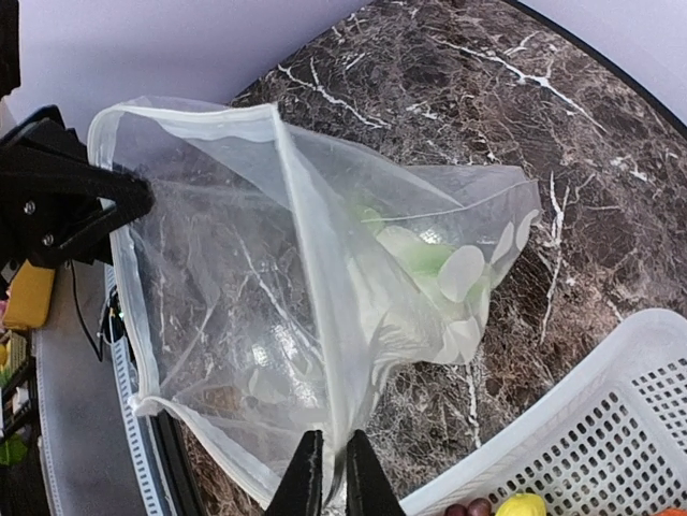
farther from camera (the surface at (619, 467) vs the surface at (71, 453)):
surface at (71, 453)
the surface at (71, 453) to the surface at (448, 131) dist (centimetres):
83
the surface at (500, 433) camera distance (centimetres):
19
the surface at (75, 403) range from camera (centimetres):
55
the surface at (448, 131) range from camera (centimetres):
39
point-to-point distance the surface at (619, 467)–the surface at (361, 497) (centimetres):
31
